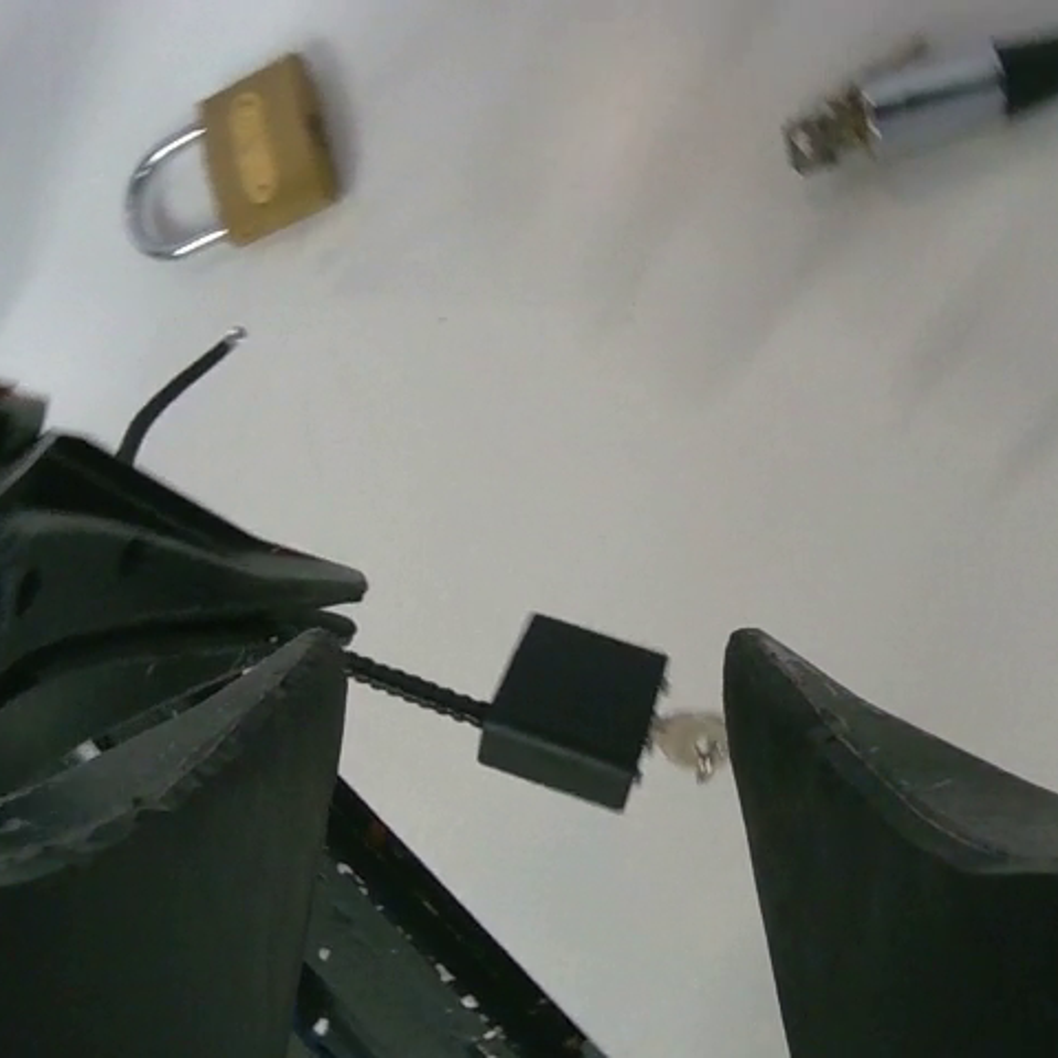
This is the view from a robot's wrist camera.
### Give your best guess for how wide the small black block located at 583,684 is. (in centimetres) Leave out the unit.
3

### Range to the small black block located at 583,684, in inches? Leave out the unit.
7

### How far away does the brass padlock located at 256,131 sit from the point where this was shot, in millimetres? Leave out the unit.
384

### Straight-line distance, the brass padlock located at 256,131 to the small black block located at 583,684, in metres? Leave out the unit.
0.30

